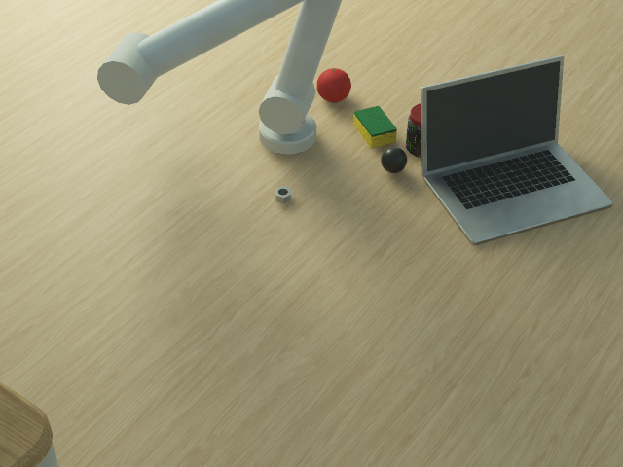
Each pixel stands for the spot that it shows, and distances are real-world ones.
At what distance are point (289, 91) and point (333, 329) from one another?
1.833ft

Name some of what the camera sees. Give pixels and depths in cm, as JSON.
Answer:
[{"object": "ball", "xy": [393, 160], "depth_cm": 207.9}, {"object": "sponge", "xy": [375, 126], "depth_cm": 217.6}]

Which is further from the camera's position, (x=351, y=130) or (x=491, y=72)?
(x=351, y=130)

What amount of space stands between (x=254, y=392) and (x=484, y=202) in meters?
0.665

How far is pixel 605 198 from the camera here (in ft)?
6.716

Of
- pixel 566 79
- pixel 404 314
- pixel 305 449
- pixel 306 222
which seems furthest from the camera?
pixel 566 79

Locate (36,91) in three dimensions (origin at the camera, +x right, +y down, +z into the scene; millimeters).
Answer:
(-652, -336, 2324)

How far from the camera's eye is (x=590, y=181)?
208.8 cm

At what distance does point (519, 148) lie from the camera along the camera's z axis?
215.3cm

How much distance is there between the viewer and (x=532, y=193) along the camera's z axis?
2.058 meters

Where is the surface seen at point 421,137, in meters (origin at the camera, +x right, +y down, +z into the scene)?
(0.236, -0.207, 2.114)

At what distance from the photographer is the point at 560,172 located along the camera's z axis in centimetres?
210.8

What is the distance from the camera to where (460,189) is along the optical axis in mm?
2063

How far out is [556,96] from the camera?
2123 millimetres

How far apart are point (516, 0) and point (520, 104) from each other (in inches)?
26.67

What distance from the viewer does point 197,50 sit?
6.184 feet

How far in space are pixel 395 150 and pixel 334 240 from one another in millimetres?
264

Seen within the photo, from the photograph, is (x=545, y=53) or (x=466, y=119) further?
(x=545, y=53)
